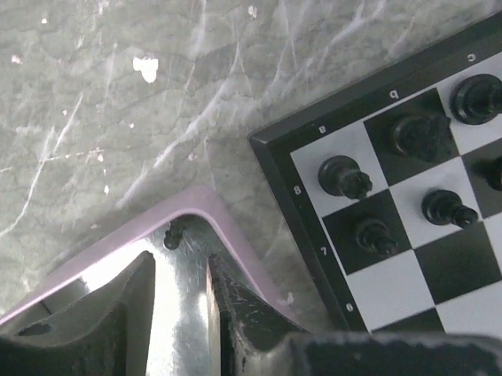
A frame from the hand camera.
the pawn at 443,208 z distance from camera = 0.160 m
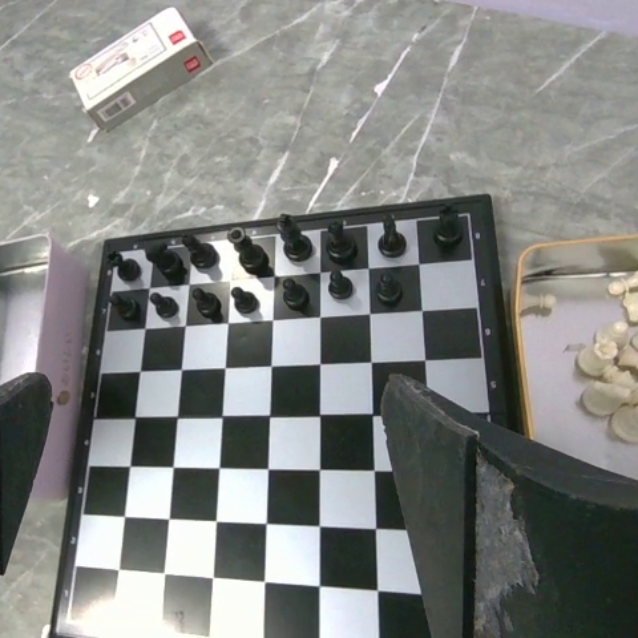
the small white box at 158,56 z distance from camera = 0.482 m
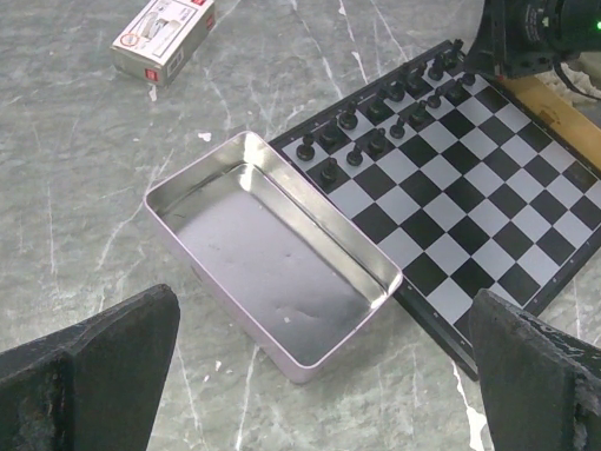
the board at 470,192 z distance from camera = 0.501 m
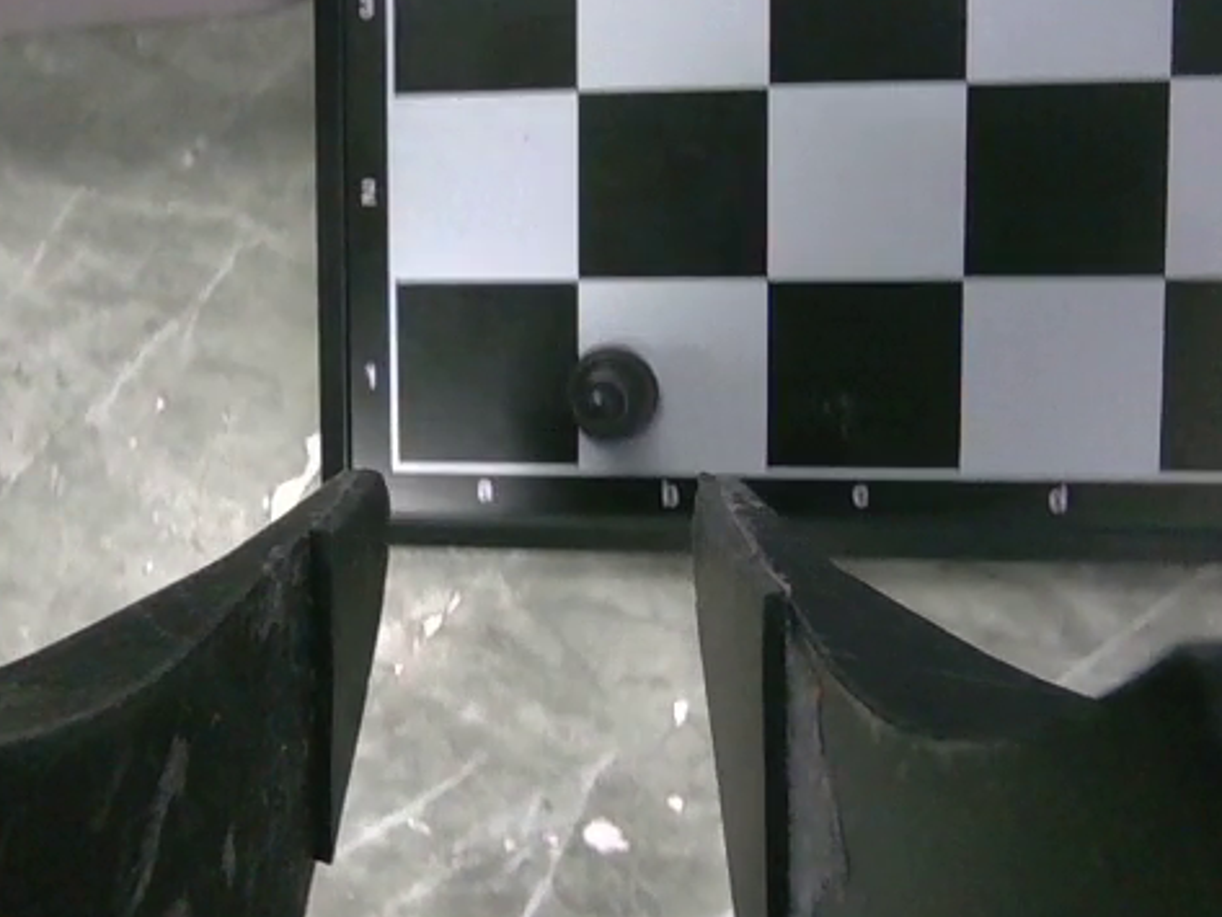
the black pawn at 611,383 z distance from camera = 0.188 m
